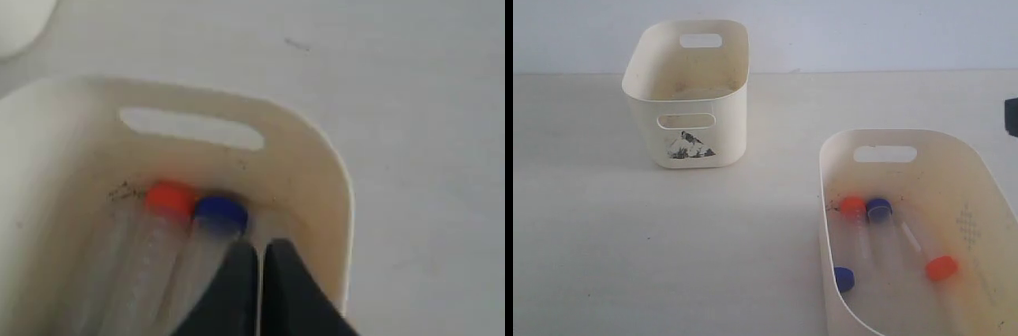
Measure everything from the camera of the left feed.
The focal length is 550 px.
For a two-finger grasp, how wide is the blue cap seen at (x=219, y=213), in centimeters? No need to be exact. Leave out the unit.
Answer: 4
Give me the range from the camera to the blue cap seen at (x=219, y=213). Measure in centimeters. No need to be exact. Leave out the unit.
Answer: 34
